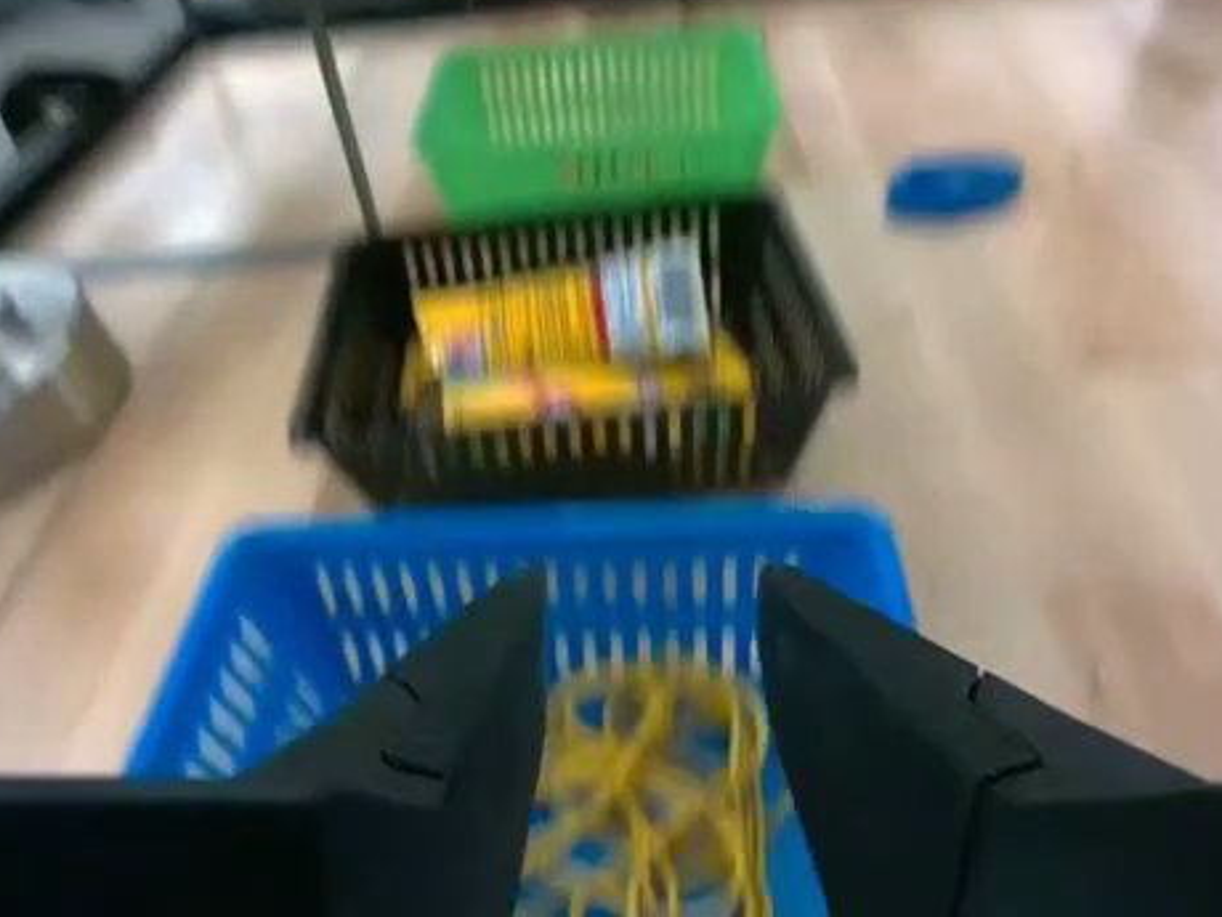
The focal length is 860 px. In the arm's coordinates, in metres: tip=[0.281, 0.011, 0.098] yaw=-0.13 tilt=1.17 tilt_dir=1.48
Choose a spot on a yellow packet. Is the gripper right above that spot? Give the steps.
Yellow packet: pixel (614, 309)
Spot straight below the gripper: (681, 898)
Offset right in the image ≈ -0.006 m
Offset up in the image ≈ 0.156 m
Image right, in the arm's axes = (cos(yaw), sin(yaw)) = (cos(-0.13), sin(-0.13)) = (0.992, -0.130)
Image up, in the arm's axes = (-sin(yaw), cos(yaw)) = (0.130, 0.992)
Move = offset right × image right + offset up × image up = -0.006 × (0.992, -0.130) + 0.156 × (0.130, 0.992) = (0.014, 0.156) m
Goal = tip + move = (0.281, 0.011) + (0.014, 0.156) = (0.295, 0.167) m
Length of the move = √(0.014² + 0.156²) = 0.157 m
Lined up (within 0.02 m)? 0.157 ≥ 0.02, so no
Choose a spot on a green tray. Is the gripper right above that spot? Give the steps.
Green tray: pixel (514, 158)
Spot straight below the gripper: (681, 898)
Offset right in the image ≈ -0.043 m
Offset up in the image ≈ 0.266 m
Image right, in the arm's axes = (cos(yaw), sin(yaw)) = (cos(-0.13), sin(-0.13)) = (0.992, -0.130)
Image up, in the arm's axes = (-sin(yaw), cos(yaw)) = (0.130, 0.992)
Move = offset right × image right + offset up × image up = -0.043 × (0.992, -0.130) + 0.266 × (0.130, 0.992) = (-0.008, 0.269) m
Goal = tip + move = (0.281, 0.011) + (-0.008, 0.269) = (0.273, 0.280) m
Length of the move = √((-0.008)² + 0.269²) = 0.269 m
Lined up (within 0.02 m)? 0.269 ≥ 0.02, so no
